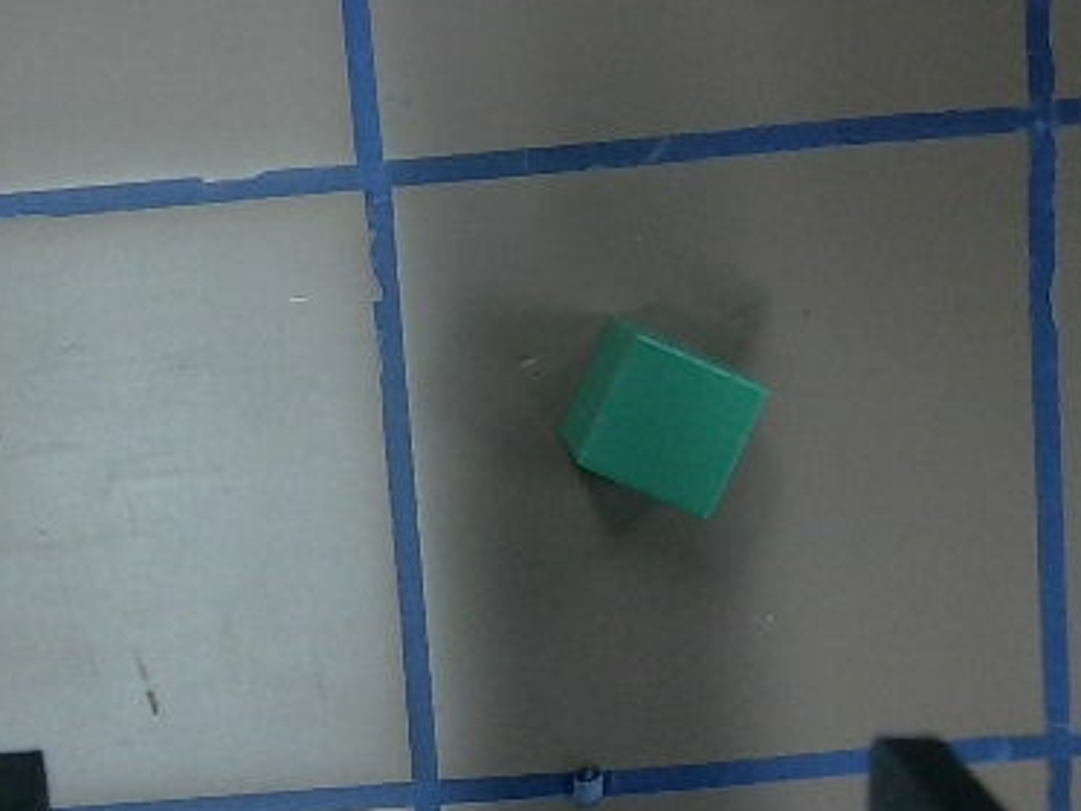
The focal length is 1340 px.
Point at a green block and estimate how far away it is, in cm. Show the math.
Pixel: (662, 418)
Edges: (584, 385), (740, 455)
Size in pixels = √((740 - 584)² + (455 - 385)²) = 171 px
Real size ≈ 5.6 cm
Distance = focal length · real size / size in pixels = 1340 · 5.6 / 171 = 43.9 cm
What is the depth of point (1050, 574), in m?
0.503
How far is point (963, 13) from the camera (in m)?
0.481
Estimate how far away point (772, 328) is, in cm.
49.5
